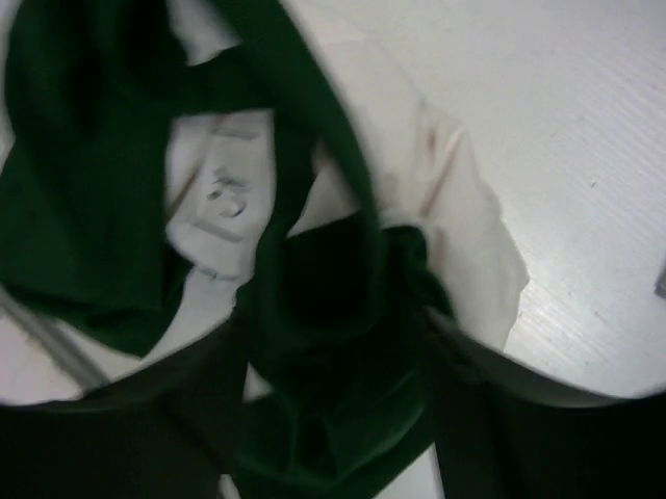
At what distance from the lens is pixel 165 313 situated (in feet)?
0.980

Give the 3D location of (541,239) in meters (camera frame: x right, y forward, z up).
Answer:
(0.128, 0.256, 0.008)

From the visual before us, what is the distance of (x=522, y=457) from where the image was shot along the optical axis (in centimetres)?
5.9

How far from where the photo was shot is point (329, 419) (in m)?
0.186

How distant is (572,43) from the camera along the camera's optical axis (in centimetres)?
25.1

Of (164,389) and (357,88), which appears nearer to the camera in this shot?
(164,389)

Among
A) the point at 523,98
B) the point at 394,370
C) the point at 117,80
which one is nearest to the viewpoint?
the point at 394,370

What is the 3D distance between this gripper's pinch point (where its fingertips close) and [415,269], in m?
0.048

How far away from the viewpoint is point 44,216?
22.4cm

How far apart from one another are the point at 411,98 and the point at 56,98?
0.573 feet

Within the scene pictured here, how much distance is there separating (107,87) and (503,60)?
23.2 cm

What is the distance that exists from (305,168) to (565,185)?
166mm

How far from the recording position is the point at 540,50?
0.254 m

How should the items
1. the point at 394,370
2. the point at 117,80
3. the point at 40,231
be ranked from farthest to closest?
the point at 40,231 > the point at 117,80 > the point at 394,370

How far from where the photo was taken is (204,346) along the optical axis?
104 millimetres

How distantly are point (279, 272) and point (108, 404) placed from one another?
0.379 feet

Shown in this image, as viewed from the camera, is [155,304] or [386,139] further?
[155,304]

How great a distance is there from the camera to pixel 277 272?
177 millimetres

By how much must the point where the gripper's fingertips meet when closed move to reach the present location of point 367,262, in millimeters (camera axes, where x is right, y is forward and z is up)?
(15, 25, 19)

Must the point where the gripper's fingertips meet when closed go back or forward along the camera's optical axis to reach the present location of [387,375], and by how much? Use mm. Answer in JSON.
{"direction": "forward", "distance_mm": 34}

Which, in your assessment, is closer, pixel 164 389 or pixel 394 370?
pixel 164 389

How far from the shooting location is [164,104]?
207 mm

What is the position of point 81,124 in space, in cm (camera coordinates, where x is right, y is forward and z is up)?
(-13.2, 20.9, 6.6)

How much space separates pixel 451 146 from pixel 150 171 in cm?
16.7

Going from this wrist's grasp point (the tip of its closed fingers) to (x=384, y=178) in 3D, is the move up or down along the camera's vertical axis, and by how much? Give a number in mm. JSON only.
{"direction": "up", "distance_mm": 61}

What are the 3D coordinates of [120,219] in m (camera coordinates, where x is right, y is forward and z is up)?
(-0.123, 0.230, 0.018)

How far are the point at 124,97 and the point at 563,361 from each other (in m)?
0.295
